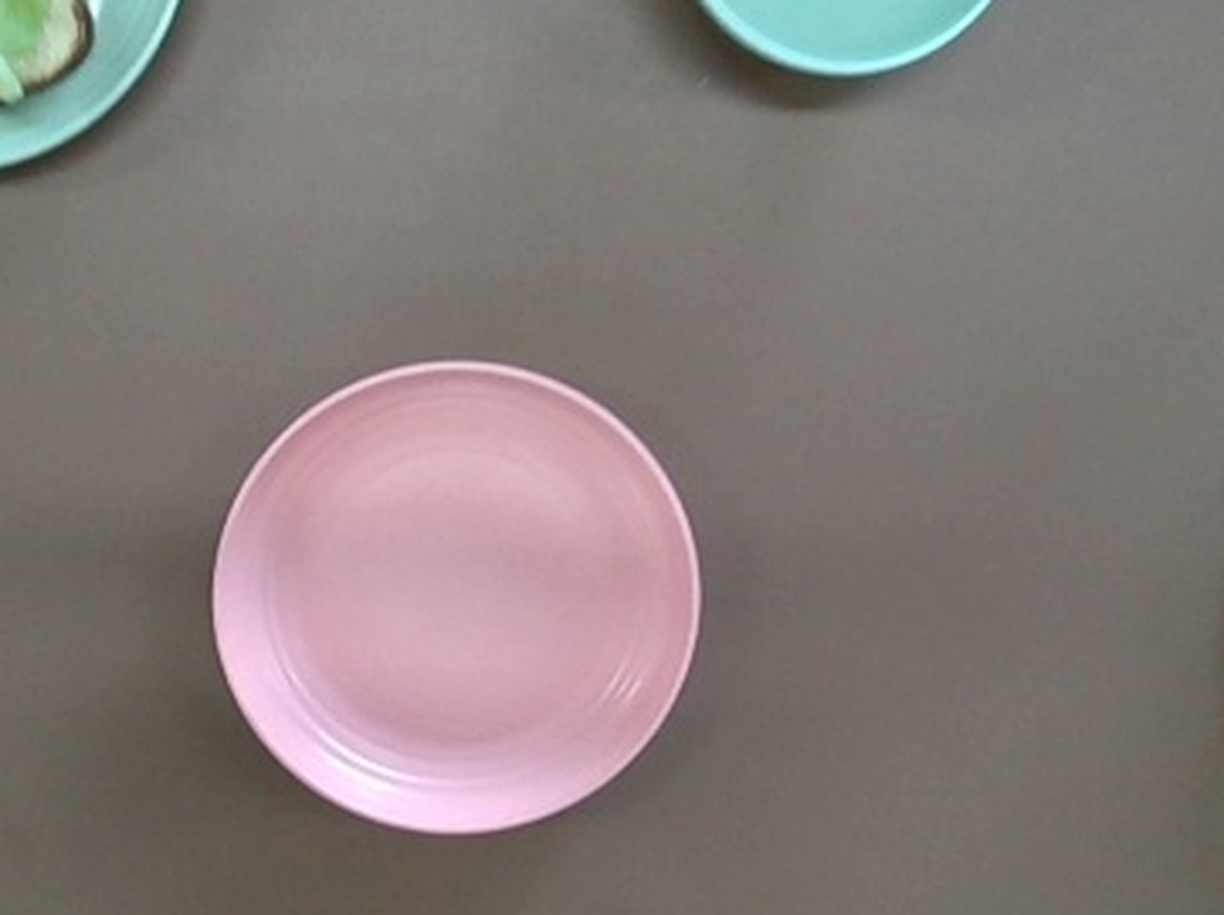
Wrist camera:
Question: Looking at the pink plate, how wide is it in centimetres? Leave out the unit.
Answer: 19.7

